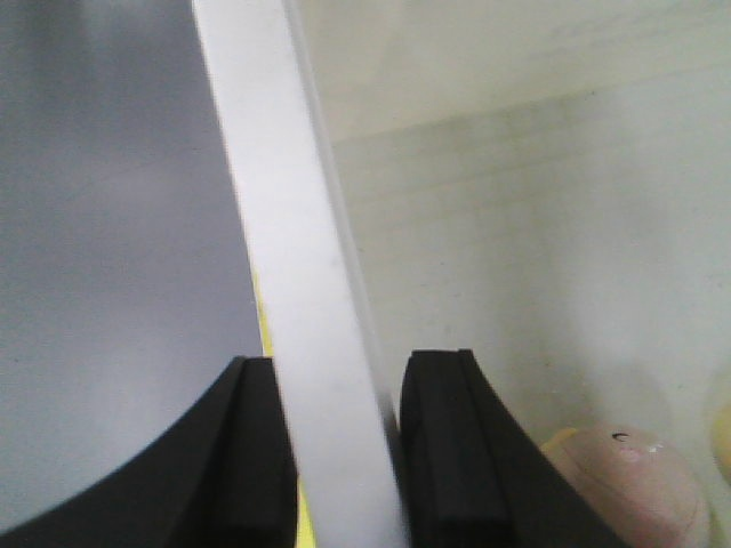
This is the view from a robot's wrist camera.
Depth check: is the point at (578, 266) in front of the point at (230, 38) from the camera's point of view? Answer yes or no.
no
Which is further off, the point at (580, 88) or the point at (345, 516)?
point at (580, 88)
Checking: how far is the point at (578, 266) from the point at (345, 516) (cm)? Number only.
28.0
